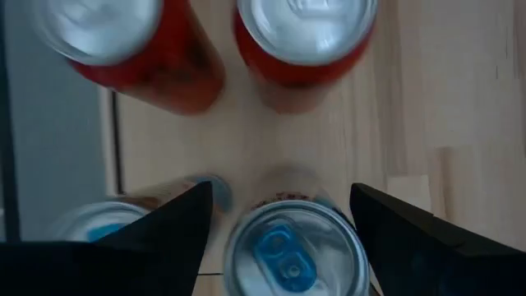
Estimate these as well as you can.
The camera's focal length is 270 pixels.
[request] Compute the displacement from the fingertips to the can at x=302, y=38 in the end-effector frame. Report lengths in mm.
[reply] right by 4, up by 61, forward by 13
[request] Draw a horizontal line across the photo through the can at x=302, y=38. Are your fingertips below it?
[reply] yes
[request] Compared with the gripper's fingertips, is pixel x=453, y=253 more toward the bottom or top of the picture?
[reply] bottom
